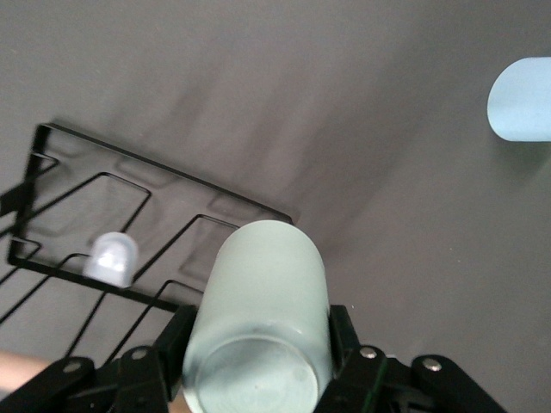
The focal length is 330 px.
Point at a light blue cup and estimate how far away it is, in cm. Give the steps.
Position in the image: (523, 100)
Opposite edges: (518, 60), (518, 141)
Apparent span = 141 - 60 = 81 px
True span ≈ 7.3 cm
Depth = focal length * true span / apparent span = 330 * 7.3 / 81 = 29.7 cm
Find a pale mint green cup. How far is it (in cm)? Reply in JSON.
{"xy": [263, 284], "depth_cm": 14.2}
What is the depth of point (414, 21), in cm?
28.4
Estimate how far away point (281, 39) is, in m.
0.274
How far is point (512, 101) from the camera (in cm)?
28.8
